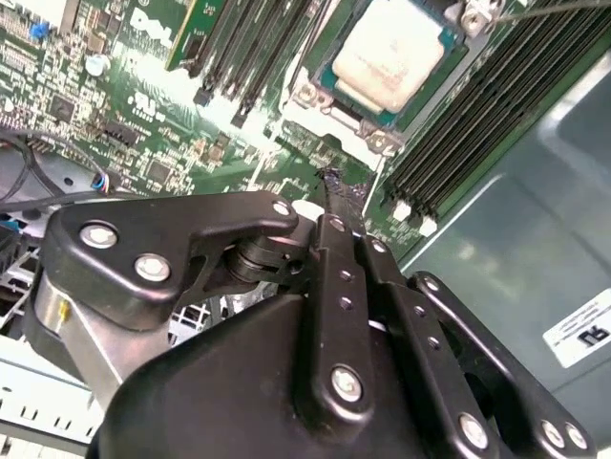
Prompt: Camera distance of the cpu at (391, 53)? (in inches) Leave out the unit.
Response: 7

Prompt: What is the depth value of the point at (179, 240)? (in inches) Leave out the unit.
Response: 3

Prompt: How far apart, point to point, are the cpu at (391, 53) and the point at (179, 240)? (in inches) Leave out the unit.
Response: 6

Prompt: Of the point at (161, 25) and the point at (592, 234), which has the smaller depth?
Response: point at (592, 234)

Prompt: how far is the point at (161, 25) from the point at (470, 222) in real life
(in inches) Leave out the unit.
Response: 8

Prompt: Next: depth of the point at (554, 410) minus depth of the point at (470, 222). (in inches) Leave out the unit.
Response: -5

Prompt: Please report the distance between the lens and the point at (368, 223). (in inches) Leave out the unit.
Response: 10

